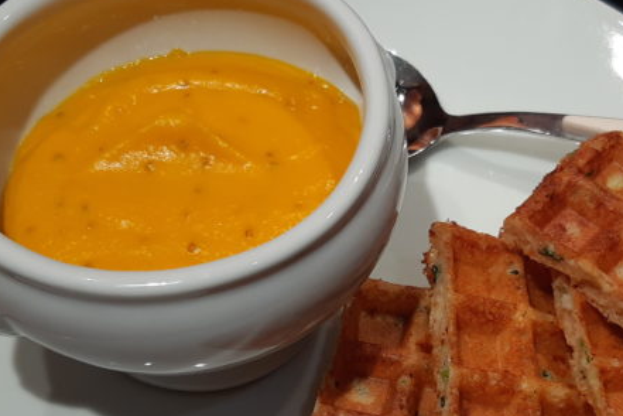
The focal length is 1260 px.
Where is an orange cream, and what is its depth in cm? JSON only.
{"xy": [180, 162], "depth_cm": 31.1}
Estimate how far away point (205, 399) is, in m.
0.348
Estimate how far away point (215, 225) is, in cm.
30.0
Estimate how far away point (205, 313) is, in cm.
28.2
